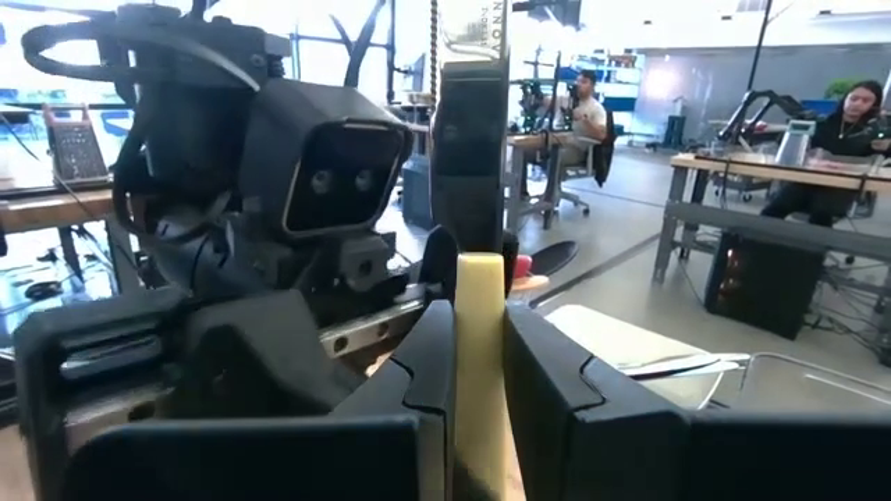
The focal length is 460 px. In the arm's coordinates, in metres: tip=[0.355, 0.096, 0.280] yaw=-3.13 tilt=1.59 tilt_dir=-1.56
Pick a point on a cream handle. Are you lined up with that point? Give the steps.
Cream handle: at (479, 301)
Where the gripper would land if lowered straight down: (487, 325)
Gap right in the image ≈ -0.002 m
Gap up in the image ≈ -0.006 m (measured in the arm's xy plane; from this camera angle, the point appears above the landing spot)
Image right, in the arm's axes = (cos(yaw), sin(yaw)) = (cos(-3.13), sin(-3.13)) = (-1.000, -0.012)
Image up, in the arm's axes = (-sin(yaw), cos(yaw)) = (0.012, -1.000)
Move = gap right * image right + gap up * image up = -0.002 * (-1.000, -0.012) + (-0.006) * (0.012, -1.000) = (0.002, 0.006) m
New position = tip + move = (0.355, 0.096) + (0.002, 0.006) = (0.357, 0.102) m
Distance to move = sqrt(0.002^2 + 0.006^2) = 0.006 m
Lined up (within 0.02 m)? 0.006 < 0.02, so yes
